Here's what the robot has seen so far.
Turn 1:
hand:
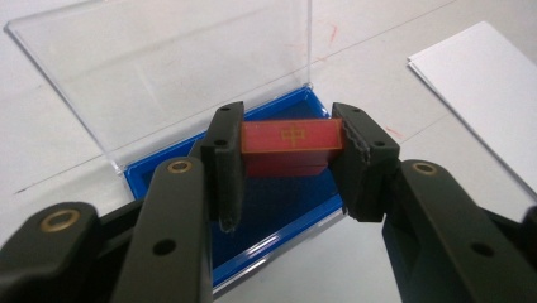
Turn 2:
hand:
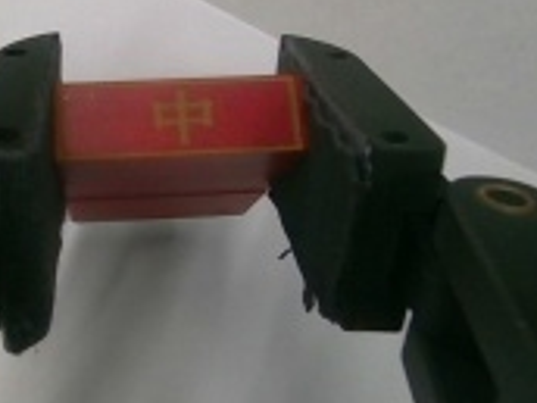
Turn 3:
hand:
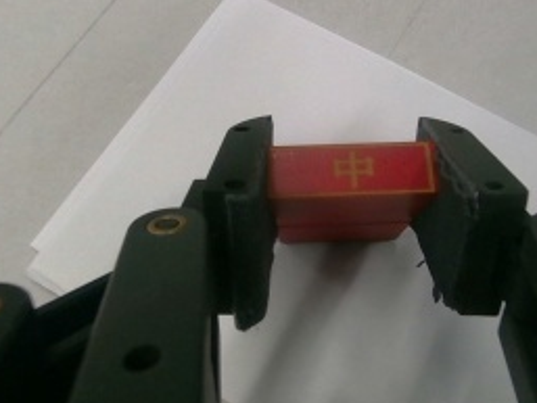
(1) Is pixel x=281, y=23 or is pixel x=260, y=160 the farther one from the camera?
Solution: pixel x=281, y=23
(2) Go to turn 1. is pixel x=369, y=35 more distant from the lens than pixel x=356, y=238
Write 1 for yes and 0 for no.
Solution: 1
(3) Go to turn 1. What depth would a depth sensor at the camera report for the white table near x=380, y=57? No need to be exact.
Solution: 23 cm
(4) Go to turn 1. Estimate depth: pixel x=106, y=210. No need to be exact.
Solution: 16 cm
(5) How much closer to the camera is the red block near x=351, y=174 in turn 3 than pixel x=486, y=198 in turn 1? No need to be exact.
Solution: 11 cm
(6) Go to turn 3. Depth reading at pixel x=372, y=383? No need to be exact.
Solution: 11 cm
